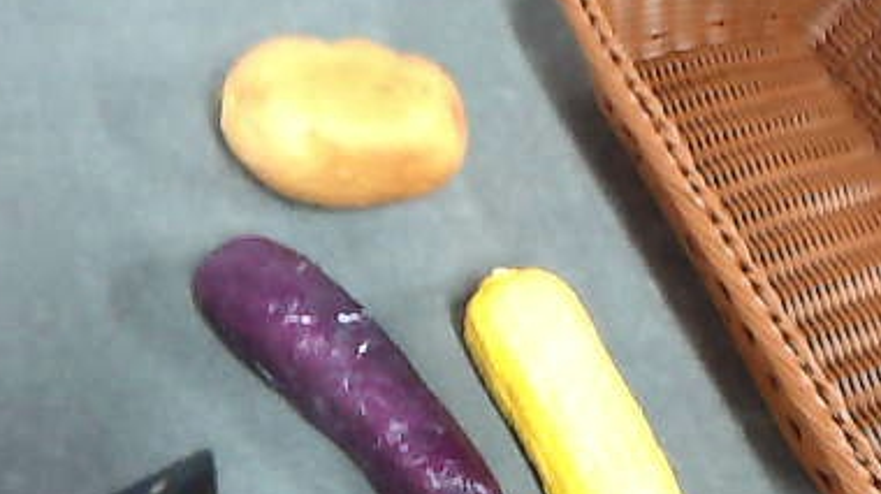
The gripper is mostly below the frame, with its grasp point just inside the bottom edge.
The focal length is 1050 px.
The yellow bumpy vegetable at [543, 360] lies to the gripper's left.
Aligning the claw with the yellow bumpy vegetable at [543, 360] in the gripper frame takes 11 millimeters left and 86 millimeters down.
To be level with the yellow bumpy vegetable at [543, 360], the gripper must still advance 216 millimeters.
